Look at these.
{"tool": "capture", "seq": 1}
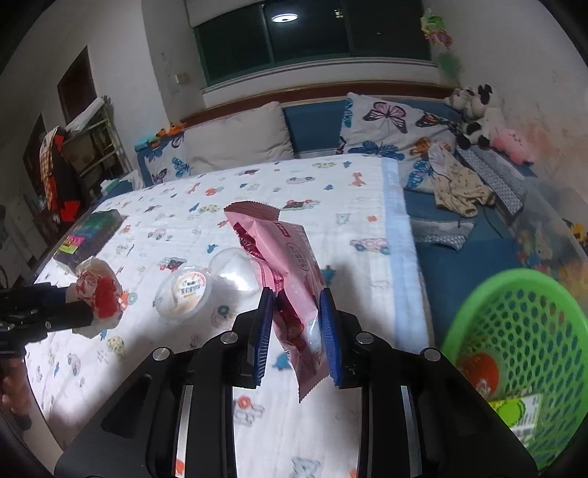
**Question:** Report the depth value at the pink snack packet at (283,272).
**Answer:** 11.9 centimeters

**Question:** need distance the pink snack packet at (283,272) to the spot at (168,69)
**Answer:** 197.1 centimeters

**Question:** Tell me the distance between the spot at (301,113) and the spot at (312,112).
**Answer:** 5.6 centimeters

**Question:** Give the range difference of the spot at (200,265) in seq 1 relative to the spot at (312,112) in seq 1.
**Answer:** -76.8 centimeters

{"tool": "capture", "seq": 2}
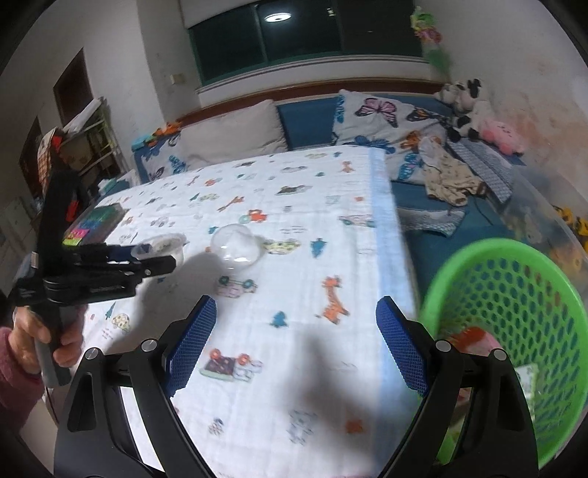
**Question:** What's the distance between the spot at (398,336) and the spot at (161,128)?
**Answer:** 186.9 centimeters

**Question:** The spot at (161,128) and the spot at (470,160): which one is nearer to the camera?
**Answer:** The spot at (470,160)

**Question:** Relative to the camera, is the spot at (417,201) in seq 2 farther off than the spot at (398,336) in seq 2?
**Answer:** Yes

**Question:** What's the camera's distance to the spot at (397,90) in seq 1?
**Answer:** 110.8 centimeters

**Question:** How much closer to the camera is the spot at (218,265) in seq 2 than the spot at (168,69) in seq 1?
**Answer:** 92.0 centimeters

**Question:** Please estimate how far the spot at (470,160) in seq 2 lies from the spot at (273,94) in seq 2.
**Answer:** 124.0 centimeters

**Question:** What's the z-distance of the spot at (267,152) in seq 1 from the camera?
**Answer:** 107.3 centimeters

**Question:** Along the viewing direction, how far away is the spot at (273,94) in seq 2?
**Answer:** 130.5 centimeters

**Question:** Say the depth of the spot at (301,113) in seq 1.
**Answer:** 106.1 centimeters

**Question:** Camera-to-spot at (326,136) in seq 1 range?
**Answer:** 109.0 centimeters

